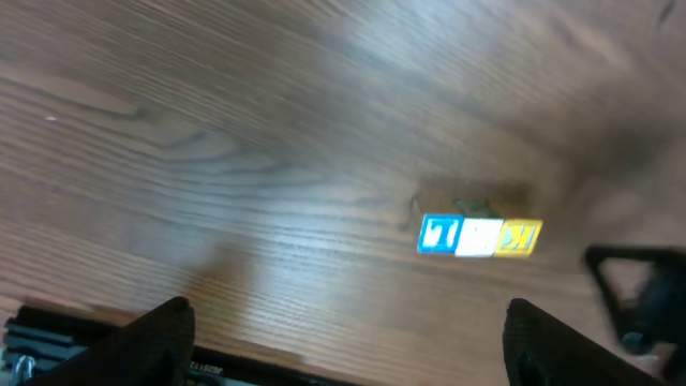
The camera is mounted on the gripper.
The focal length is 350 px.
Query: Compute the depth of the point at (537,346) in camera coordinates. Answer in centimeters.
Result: 7.9
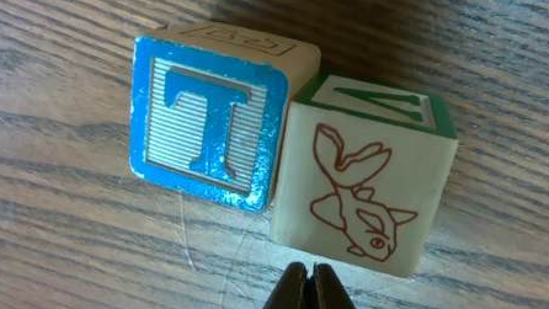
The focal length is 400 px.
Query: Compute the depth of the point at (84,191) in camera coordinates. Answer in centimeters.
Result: 13.5
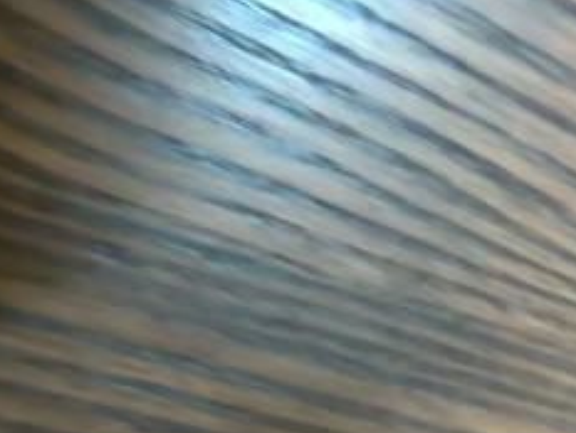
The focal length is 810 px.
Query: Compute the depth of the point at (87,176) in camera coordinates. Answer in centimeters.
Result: 7.9
